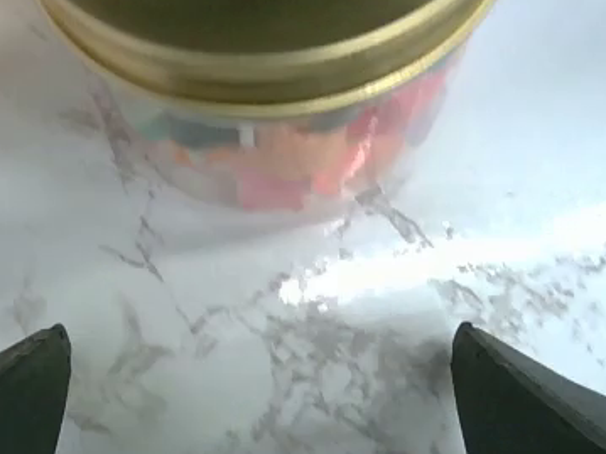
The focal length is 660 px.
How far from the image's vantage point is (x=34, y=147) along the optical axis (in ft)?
0.528

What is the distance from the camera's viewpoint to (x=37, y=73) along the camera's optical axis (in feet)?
0.541

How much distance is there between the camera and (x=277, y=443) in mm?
150

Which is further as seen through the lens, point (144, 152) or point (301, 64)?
point (144, 152)

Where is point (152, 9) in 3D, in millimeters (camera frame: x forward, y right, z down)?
(94, -21, -31)

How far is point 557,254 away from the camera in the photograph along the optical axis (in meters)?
0.164

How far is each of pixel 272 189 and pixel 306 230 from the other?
0.020 meters

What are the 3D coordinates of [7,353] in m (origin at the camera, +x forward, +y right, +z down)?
(0.123, -0.057, 0.024)

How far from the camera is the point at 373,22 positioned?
9.3 centimetres

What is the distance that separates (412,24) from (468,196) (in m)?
0.079

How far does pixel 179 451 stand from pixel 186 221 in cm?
5.4

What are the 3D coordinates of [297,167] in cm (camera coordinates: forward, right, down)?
(13.1, -0.1, -1.1)

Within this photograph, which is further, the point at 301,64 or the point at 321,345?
the point at 321,345

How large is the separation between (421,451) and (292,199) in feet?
0.214

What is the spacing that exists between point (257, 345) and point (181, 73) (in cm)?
7.7

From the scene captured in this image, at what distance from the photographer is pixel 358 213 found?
0.534 ft

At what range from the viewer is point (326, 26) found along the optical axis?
3.64 inches

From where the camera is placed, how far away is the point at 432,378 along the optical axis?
0.510ft

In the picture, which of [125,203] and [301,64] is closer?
[301,64]

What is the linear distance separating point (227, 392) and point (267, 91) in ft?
0.264

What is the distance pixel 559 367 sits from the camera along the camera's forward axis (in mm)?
158
